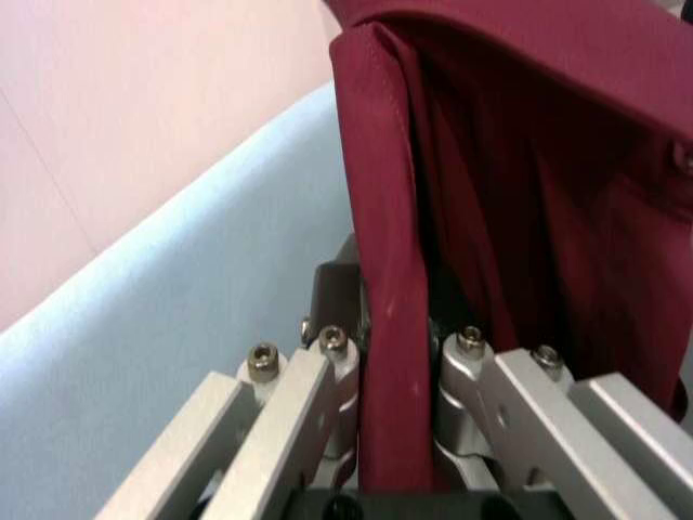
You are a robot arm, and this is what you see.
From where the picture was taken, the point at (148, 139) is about 57 centimeters away.
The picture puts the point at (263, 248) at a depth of 62 centimeters.
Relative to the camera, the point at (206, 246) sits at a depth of 55 centimeters.
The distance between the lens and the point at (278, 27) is 79 centimeters.
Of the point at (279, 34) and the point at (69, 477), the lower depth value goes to the point at (69, 477).
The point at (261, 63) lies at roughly 75 centimeters from the camera.
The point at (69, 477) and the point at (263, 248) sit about 35 centimeters from each other.
